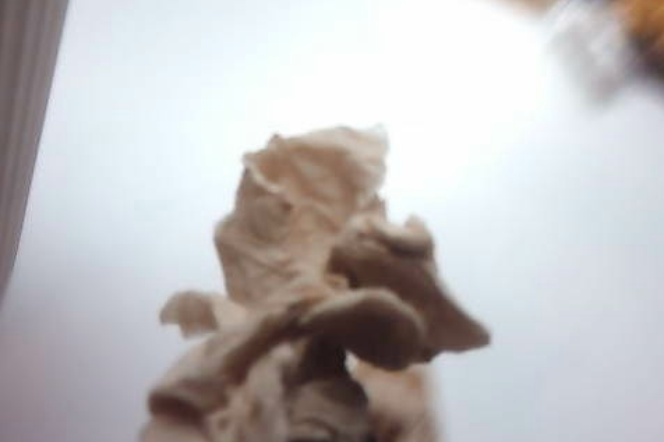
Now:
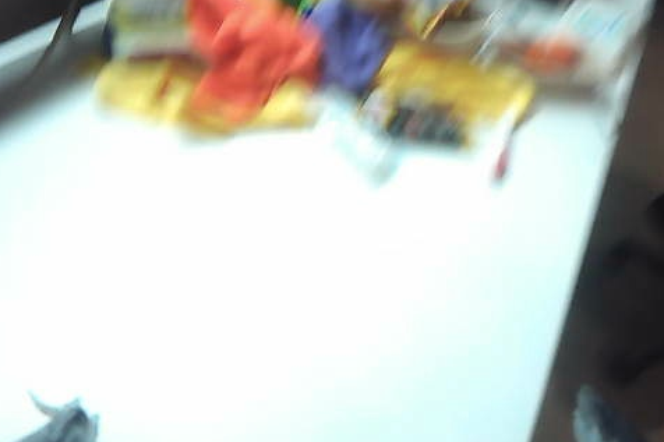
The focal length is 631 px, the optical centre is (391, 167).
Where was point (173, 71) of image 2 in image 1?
out of view
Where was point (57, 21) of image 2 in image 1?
out of view
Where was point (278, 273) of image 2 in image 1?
[488, 120]
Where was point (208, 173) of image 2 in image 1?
out of view
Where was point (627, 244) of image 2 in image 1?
out of view
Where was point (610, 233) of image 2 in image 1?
out of view
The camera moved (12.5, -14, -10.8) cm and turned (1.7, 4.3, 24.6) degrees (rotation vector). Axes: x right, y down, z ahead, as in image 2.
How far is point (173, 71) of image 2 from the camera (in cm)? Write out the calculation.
Match in image 1: out of view, so can't triangulate
Estimated depth: about 74.7 cm
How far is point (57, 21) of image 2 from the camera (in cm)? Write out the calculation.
Match in image 1: out of view, so can't triangulate
Estimated depth: about 78.7 cm
